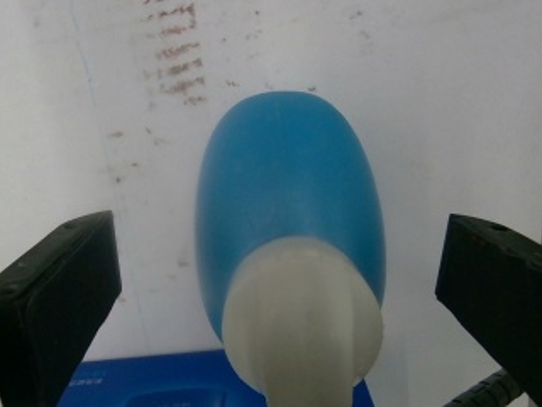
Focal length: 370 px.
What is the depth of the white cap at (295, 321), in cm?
7.4
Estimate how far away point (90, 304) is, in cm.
8.3
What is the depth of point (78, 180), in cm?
26.3
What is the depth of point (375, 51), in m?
0.24
